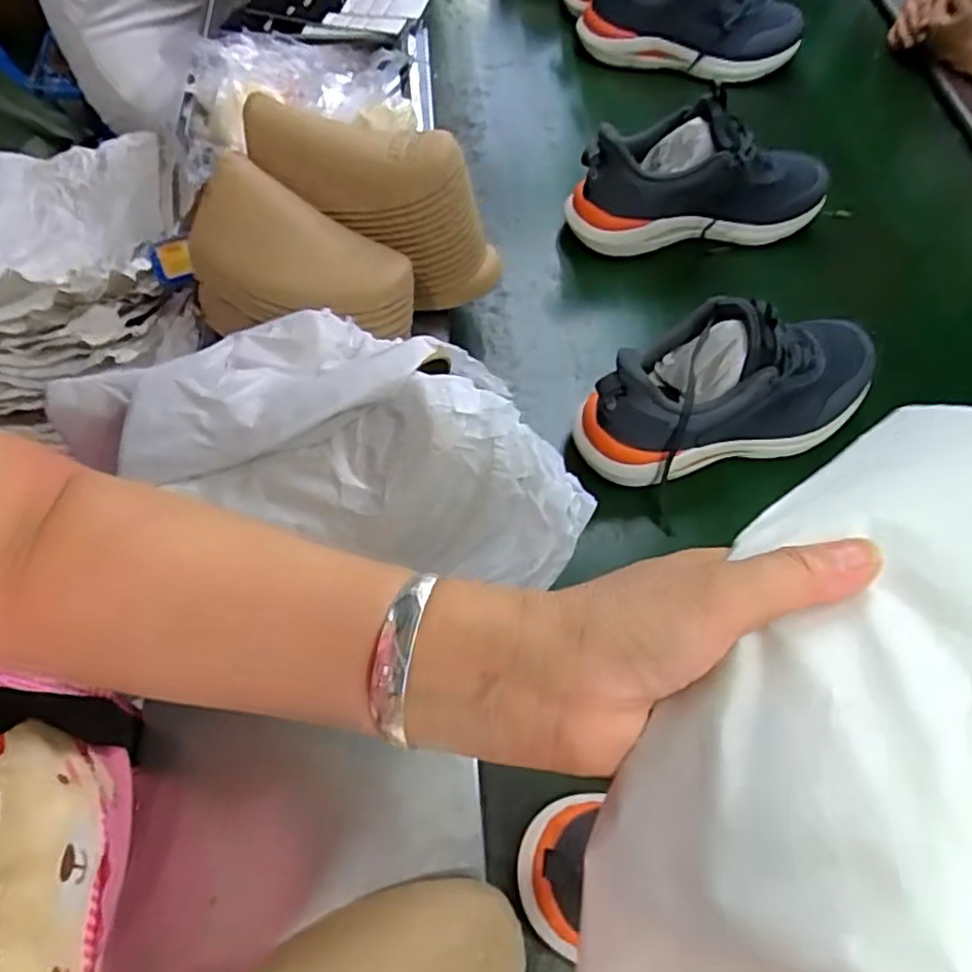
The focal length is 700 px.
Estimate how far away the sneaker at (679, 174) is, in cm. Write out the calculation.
Opposite edges: (565, 201), (829, 179)
True size parallel to the image plane: about 30.8 cm
Size in pixels = sqrt((829 - 565)^2 + (201 - 179)^2) = 265 px
Depth = focal length * true size / size in pixels = 700 * 30.8 / 265 = 81.4 cm
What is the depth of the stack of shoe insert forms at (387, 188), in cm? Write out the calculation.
Opposite edges: (254, 93), (480, 297)
True size parallel to the image plane: about 27.5 cm
Size in pixels = sqrt((480 - 254)^2 + (297 - 93)^2) = 304 px
Depth = focal length * true size / size in pixels = 700 * 27.5 / 304 = 63.3 cm
